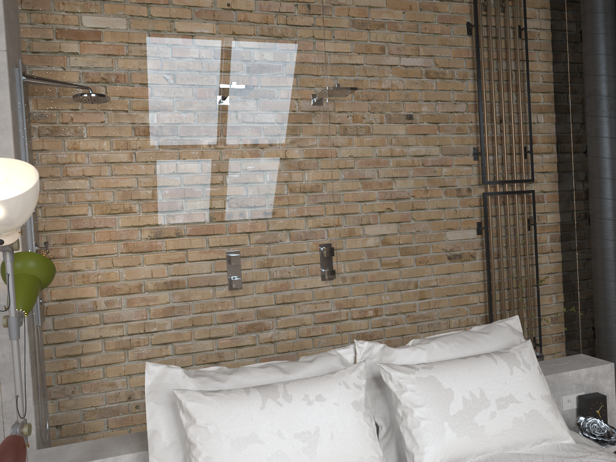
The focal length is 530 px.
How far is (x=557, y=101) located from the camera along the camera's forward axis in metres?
2.87

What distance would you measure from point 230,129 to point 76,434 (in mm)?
1392

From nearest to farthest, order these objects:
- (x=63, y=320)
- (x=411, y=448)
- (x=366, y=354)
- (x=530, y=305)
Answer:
1. (x=411, y=448)
2. (x=63, y=320)
3. (x=366, y=354)
4. (x=530, y=305)

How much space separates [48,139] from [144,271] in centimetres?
64

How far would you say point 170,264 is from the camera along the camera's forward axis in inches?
88.1

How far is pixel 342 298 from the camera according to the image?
2.48 meters

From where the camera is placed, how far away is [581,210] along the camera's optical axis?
3.99m

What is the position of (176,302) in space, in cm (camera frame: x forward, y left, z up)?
(225, 55, -30)

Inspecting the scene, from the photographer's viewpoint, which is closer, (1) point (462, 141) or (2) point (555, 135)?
(1) point (462, 141)

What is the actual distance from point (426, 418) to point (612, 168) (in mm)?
2429

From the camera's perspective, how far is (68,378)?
2.12 metres

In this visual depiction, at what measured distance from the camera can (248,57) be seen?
7.66 ft

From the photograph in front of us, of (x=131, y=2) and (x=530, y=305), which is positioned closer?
(x=131, y=2)

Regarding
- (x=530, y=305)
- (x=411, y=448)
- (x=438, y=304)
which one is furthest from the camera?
(x=530, y=305)

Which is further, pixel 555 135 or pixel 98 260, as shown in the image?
pixel 555 135

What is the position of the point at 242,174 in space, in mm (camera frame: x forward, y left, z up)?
(2331, 285, 246)

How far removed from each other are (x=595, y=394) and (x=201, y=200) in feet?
7.00

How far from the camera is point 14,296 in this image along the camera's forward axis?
5.68ft

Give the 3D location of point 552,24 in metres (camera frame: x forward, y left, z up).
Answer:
(2.85, -1.31, 1.10)

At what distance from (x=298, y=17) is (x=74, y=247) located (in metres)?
1.39

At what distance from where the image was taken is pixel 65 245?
6.92 feet

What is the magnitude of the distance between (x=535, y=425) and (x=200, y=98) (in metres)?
1.88

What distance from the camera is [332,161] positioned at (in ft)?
8.08
